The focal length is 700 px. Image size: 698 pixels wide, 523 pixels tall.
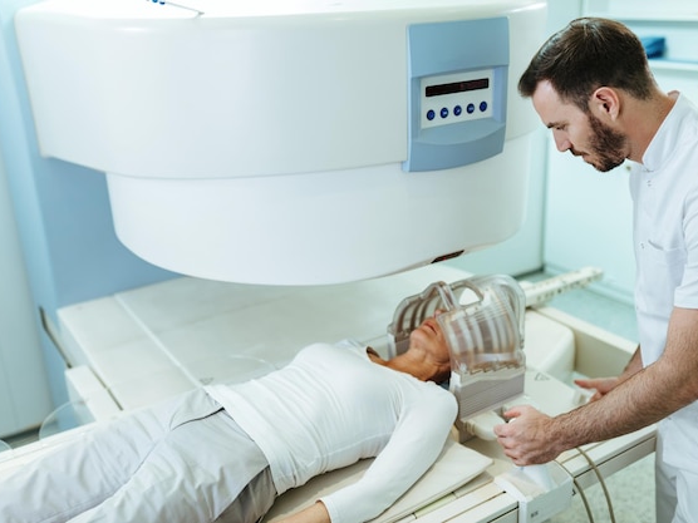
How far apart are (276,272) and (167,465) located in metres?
0.38

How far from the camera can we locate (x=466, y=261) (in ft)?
10.4

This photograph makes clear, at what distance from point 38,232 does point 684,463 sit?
5.31 ft

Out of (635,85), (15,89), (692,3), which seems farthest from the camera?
(692,3)

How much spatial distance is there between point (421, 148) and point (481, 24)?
235mm

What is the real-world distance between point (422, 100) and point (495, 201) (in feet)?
0.90

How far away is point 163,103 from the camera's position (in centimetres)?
114

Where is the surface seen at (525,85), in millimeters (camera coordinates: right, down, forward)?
(292, -291, 1160)

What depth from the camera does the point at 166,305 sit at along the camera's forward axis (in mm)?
1963

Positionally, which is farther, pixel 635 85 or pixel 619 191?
pixel 619 191

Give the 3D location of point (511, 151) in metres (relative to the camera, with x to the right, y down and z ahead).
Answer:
(0.32, -0.21, 1.36)

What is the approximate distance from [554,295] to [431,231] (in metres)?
0.88

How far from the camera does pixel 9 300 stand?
2059 millimetres

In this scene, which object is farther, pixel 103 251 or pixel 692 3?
pixel 692 3

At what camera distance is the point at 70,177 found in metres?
1.83

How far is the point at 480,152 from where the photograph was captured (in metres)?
1.26

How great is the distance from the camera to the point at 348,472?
1.33 meters

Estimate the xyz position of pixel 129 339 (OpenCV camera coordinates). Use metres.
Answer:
(-0.56, 0.20, 1.80)

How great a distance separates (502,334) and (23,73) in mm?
1265

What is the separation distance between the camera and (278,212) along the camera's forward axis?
1187 mm

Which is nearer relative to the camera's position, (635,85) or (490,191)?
(635,85)

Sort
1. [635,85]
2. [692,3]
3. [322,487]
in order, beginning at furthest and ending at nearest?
[692,3] > [322,487] > [635,85]

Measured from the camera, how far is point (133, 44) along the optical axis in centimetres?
112
